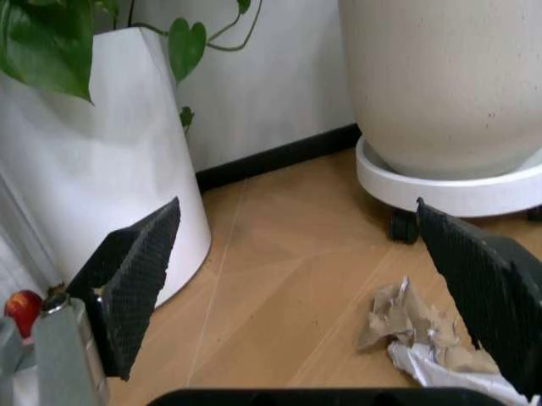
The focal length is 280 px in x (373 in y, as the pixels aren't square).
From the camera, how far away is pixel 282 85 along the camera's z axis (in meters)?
0.924

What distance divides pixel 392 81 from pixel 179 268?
0.518 meters

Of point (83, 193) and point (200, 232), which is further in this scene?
point (200, 232)

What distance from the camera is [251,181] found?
39.10 inches

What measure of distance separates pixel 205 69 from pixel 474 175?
0.782 metres

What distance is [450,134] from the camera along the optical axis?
0.429 metres

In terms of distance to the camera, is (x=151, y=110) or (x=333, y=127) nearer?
(x=151, y=110)

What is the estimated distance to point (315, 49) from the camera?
885 millimetres

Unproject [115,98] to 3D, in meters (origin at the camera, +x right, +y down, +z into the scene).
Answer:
(-0.273, -0.145, 0.491)

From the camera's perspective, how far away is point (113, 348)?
72mm

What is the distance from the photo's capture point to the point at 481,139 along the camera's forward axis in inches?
16.34

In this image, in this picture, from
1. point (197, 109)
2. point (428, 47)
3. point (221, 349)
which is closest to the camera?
point (428, 47)

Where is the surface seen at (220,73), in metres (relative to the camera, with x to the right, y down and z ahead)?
(-0.156, -0.333, 0.916)

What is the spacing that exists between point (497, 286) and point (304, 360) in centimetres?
38.5

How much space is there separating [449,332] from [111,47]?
61.8cm

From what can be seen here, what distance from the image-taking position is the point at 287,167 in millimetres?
989

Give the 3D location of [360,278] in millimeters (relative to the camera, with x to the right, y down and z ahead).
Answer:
(175, 103, 514)

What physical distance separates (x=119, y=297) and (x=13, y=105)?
0.537 meters

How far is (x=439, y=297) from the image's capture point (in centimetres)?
43.6

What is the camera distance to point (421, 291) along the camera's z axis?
0.452 m

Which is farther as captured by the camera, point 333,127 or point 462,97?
point 333,127

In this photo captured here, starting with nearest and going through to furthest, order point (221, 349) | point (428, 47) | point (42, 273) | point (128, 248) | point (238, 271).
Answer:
point (128, 248)
point (428, 47)
point (221, 349)
point (238, 271)
point (42, 273)

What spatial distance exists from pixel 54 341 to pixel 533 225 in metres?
0.674
